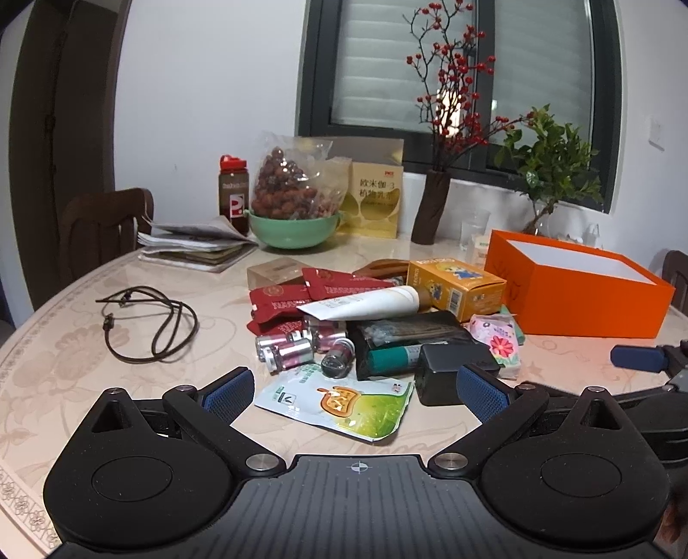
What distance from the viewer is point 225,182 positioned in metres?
0.599

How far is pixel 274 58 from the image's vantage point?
61.8cm

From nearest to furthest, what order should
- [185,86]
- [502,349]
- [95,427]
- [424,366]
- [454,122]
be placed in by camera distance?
[95,427] < [424,366] < [502,349] < [454,122] < [185,86]

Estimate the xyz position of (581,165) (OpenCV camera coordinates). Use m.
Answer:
(0.469, -0.261, 0.513)

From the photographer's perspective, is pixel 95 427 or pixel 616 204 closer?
pixel 95 427

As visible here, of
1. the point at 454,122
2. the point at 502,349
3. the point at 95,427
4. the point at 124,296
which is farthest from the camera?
the point at 454,122

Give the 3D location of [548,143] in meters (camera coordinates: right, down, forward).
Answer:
(0.392, -0.301, 0.524)

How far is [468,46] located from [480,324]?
74.6 centimetres

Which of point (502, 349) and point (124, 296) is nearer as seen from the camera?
point (502, 349)

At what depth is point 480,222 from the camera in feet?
2.159

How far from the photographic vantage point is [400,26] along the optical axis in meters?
0.669

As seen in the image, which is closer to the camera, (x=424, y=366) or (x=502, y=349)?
(x=424, y=366)

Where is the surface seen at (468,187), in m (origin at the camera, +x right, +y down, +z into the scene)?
(0.271, -0.251, 0.720)

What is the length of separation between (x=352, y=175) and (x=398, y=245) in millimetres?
184

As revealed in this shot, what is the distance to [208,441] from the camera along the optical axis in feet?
0.215

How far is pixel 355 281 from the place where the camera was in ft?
1.333

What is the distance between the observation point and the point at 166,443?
2.31 inches

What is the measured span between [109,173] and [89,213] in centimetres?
17.6

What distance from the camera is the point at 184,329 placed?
1.092ft

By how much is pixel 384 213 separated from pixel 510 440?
668 millimetres

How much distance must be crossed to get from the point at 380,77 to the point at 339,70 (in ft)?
0.377

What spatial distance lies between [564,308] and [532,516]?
0.398 meters

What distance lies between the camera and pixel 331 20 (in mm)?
598
